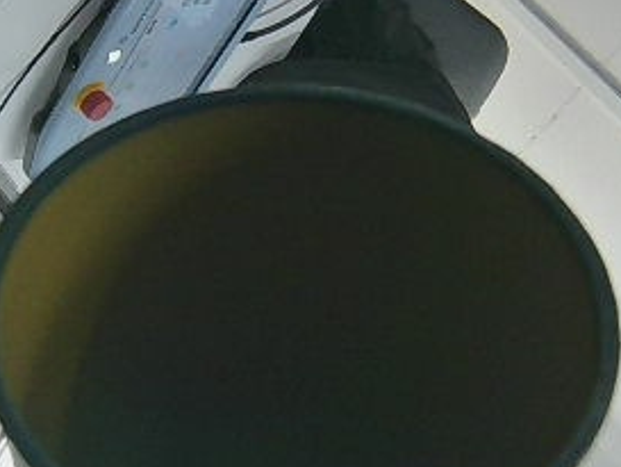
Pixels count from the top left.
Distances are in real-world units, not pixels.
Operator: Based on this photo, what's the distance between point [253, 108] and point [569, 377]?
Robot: around 59 millimeters
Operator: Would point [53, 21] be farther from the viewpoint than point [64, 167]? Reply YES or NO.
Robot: YES
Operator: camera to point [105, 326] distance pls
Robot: around 170 millimeters
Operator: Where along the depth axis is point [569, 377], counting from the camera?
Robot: around 146 millimeters
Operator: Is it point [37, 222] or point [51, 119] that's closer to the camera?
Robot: point [37, 222]
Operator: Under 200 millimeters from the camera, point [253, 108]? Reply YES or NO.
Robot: YES
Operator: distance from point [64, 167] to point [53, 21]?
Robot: around 768 millimeters
